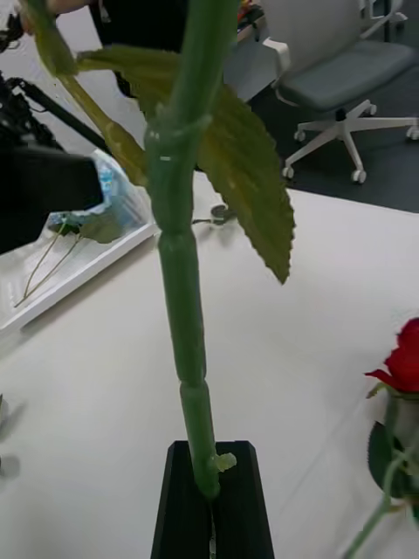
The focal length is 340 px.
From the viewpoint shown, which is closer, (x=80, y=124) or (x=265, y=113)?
(x=80, y=124)

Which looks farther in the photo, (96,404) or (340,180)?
(340,180)

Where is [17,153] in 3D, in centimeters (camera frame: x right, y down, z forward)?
(-8.1, -5.5, 14.7)

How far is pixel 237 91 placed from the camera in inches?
105.12

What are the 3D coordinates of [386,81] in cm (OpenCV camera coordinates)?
(76.6, -84.2, 143.4)

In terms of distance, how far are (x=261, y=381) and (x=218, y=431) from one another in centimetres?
7.1

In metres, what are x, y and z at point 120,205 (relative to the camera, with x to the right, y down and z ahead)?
(-0.174, -0.153, 0.700)

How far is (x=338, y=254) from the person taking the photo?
461mm

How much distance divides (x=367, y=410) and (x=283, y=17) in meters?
1.75

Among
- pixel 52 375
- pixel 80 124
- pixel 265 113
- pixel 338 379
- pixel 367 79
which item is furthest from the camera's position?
pixel 265 113

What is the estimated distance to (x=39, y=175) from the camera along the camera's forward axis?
14.4cm

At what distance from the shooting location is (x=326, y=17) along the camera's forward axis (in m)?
1.53

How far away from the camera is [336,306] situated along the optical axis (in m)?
0.41

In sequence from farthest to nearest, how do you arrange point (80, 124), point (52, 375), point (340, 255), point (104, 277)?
point (80, 124), point (104, 277), point (52, 375), point (340, 255)

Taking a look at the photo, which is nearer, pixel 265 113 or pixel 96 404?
pixel 96 404

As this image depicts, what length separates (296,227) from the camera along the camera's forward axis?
52.8cm

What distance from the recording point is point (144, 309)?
0.54 m

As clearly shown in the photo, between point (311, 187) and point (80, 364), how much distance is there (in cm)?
159.4

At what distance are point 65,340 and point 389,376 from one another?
470 millimetres

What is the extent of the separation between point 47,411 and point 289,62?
1.62 meters

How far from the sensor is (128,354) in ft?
1.59

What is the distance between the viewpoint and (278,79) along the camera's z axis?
1.62m

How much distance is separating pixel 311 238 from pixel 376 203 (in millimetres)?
1228
